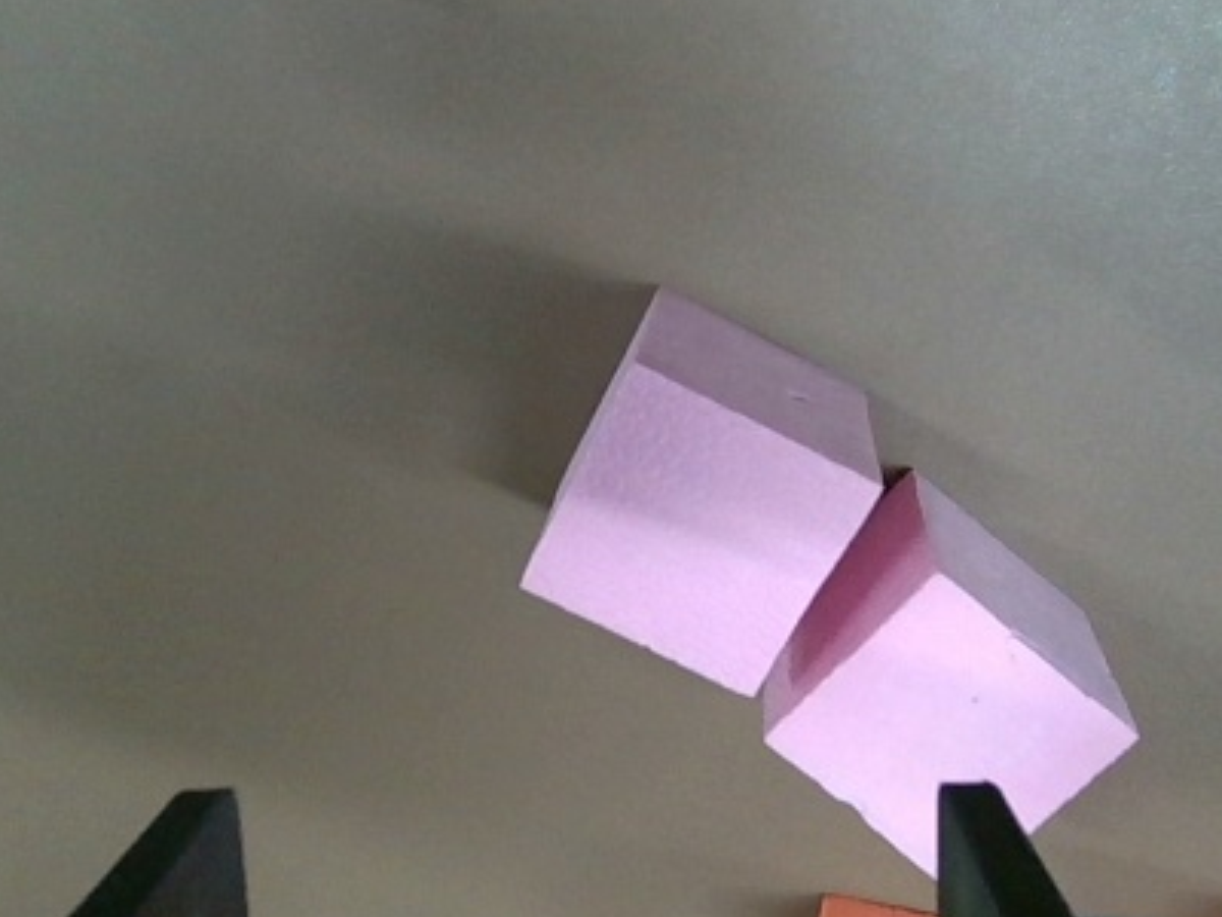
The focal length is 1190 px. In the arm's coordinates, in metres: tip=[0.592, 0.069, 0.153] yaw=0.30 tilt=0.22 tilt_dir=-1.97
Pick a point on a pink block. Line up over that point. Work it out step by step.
Pink block: at (719, 487)
Where the gripper would land: (675, 528)
Error right in the image ≈ 0.009 m
Error up in the image ≈ 0.010 m
Image right, in the arm's axes = (cos(yaw), sin(yaw)) = (cos(0.30), sin(0.30)) = (0.955, 0.296)
Image up, in the arm's axes = (-sin(yaw), cos(yaw)) = (-0.296, 0.955)
Move = error right × image right + error up × image up = 0.009 × (0.955, 0.296) + 0.010 × (-0.296, 0.955) = (0.006, 0.012) m
Goal = tip + move = (0.592, 0.069) + (0.006, 0.012) = (0.598, 0.081) m
Distance to move = √(0.006² + 0.012²) = 0.013 m
Lined up before moving (within 0.02 m)? 0.013 < 0.02, so yes
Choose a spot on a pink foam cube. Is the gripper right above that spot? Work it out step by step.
Pink foam cube: at (939, 664)
Where the gripper would land: (675, 528)
Error right in the image ≈ 0.057 m
Error up in the image ≈ -0.032 m
Image right, in the arm's axes = (cos(yaw), sin(yaw)) = (cos(0.30), sin(0.30)) = (0.955, 0.296)
Image up, in the arm's axes = (-sin(yaw), cos(yaw)) = (-0.296, 0.955)
Move = error right × image right + error up × image up = 0.057 × (0.955, 0.296) + (-0.032) × (-0.296, 0.955) = (0.064, -0.014) m
Goal = tip + move = (0.592, 0.069) + (0.064, -0.014) = (0.656, 0.055) m
Distance to move = √(0.064² + (-0.014)²) = 0.066 m
Lined up (within 0.02 m)? 0.066 ≥ 0.02, so no
